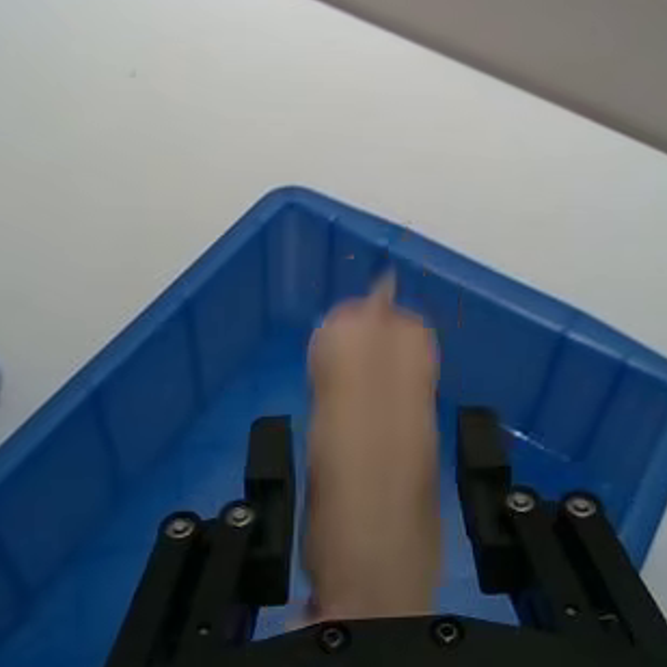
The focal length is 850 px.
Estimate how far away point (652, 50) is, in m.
0.461
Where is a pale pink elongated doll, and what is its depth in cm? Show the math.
Pixel: (372, 365)
Edges: (307, 448), (437, 448)
Size in the image = 437 − 307 = 130 px
Real size ≈ 2.6 cm
Distance from the camera = focal length × real size ÷ size in the image = 850 × 2.6 ÷ 130 = 17.0 cm
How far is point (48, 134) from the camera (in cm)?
46.7
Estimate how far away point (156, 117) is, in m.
0.482
